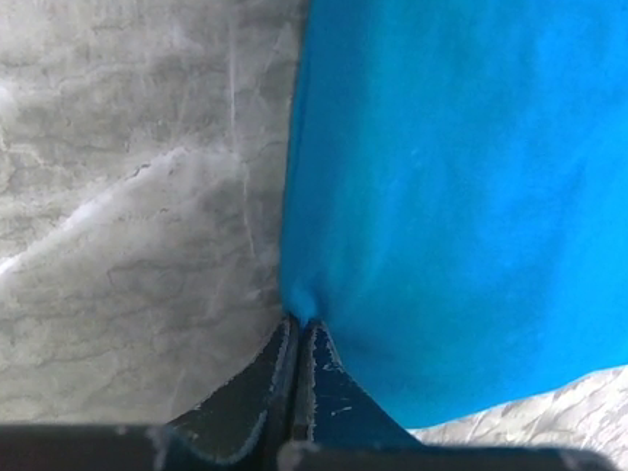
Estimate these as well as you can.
Determine the distance from point (244, 406) to point (221, 96). In cm, please. Number only. 6.8
Would you say point (374, 159) or point (135, 159) is farther from the camera? point (374, 159)
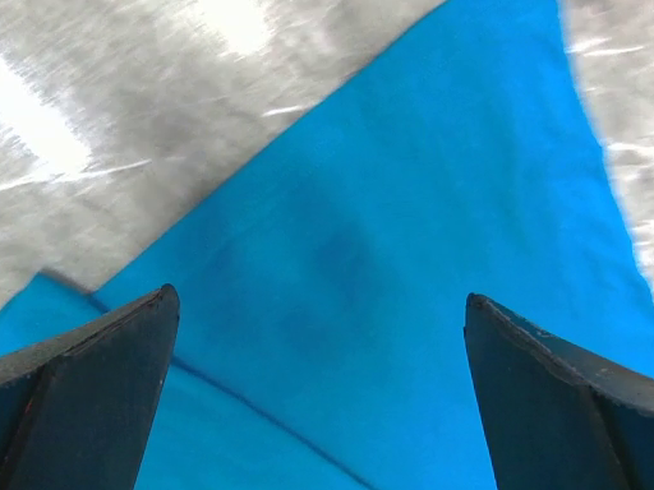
Determine the distance from point (549, 68) to point (397, 147). In cm, please. Number only. 8.2
Would you say point (63, 348) or point (28, 209) is farther from the camera? point (28, 209)
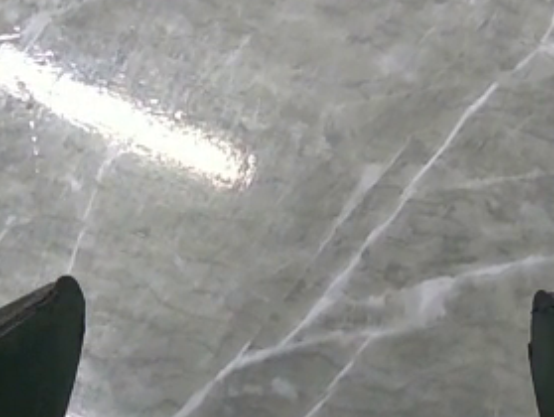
Determine the distance from point (72, 78) to point (267, 161). In cm, please. Number only. 6.5
Would you say point (551, 354) or point (241, 237) is farther from the camera? point (241, 237)
